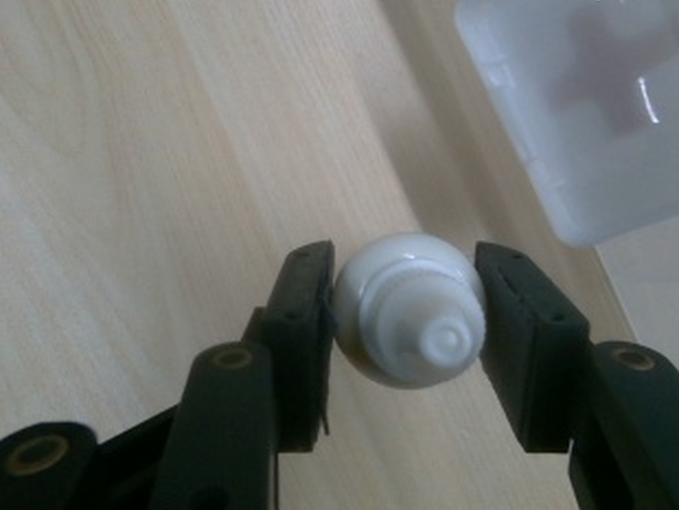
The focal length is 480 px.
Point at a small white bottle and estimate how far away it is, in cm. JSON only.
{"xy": [408, 296], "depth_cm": 7.8}
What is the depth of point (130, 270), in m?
0.15
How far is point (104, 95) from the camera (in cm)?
15.6
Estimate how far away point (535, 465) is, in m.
0.17
